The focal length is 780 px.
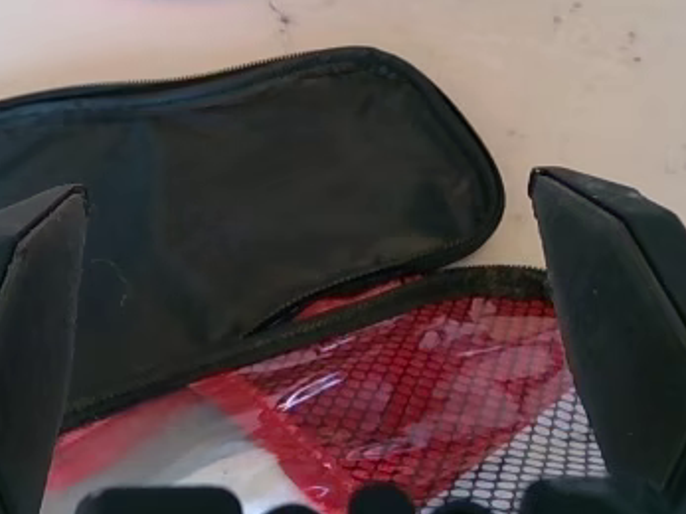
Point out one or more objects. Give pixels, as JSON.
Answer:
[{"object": "limp case", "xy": [115, 214]}]

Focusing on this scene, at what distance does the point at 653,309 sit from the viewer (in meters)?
0.091

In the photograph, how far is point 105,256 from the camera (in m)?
0.272

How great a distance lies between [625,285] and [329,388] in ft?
0.461

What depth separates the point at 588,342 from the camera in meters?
0.107

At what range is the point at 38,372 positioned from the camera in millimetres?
97

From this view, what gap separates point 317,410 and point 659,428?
0.469 feet

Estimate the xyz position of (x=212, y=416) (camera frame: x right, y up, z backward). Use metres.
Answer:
(-0.039, -0.047, -0.233)

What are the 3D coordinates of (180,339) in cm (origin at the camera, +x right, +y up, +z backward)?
(-5.3, -2.6, -25.3)

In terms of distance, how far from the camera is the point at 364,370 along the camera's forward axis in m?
0.232

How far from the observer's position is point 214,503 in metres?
0.066

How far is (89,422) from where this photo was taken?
0.230 meters

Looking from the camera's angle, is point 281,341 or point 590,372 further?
point 281,341

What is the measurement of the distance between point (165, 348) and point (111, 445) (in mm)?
35

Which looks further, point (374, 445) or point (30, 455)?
point (374, 445)

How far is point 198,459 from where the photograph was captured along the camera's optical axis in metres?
0.225

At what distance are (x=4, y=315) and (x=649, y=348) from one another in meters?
0.073

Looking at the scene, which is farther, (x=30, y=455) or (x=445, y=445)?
(x=445, y=445)
